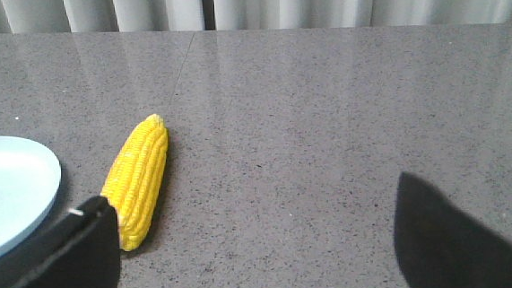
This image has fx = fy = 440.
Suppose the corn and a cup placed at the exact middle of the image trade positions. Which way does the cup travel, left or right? Left
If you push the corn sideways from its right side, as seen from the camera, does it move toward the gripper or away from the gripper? Away from the gripper
